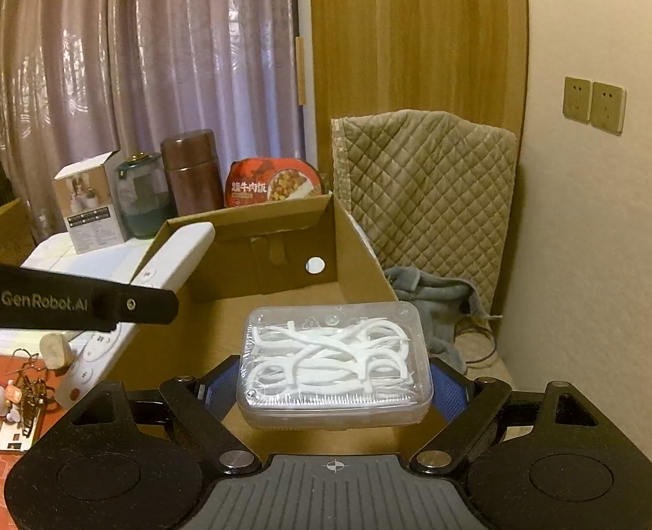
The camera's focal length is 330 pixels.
1. In this picture, how far from the camera is the point at (94, 398)? I need it in inches. Number only.
2.7
2. Is the point at (310, 291) less than 8.2 inches out from the lens?
No
3. Depth of the point at (195, 296) from the viewer? I need it in inches. Number only.
17.4
4. Please tell me the depth of the point at (159, 24) as seen from the camera. I need it in inches. Number only.
42.9
5. For this image, is the point at (320, 201) less than 8 inches away from the camera?
No
6. The point at (222, 131) vs the point at (148, 369): is the first one nearer the camera?
No
